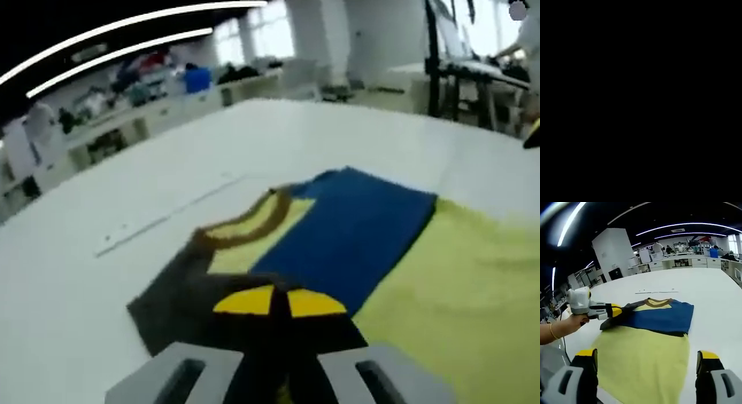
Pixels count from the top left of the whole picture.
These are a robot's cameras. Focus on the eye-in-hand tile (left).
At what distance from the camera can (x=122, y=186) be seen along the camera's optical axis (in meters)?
0.491

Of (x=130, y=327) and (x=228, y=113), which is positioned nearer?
(x=130, y=327)

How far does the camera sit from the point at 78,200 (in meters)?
0.492

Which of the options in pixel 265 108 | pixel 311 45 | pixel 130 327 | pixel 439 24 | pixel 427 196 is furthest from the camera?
pixel 311 45

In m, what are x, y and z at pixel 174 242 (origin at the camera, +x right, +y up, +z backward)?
(-0.121, -0.052, -0.294)

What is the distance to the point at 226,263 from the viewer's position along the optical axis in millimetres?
242

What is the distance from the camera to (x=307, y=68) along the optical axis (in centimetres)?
223.1

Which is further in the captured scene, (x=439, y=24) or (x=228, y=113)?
(x=228, y=113)

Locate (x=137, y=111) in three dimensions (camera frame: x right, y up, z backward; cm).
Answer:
(-139.1, 91.8, -214.5)

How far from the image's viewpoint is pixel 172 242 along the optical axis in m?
0.295

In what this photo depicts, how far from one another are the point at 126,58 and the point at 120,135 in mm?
2692

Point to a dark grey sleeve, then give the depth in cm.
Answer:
(182, 300), 20.6 cm

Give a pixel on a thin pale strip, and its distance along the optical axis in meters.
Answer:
(164, 217), 0.347 meters

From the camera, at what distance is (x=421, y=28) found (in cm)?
270.1

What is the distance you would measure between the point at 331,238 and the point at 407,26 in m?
4.594

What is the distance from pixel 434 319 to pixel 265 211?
225 mm

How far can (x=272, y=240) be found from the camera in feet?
0.847

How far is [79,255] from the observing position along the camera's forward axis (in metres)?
0.298

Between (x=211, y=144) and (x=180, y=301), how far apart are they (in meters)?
0.464
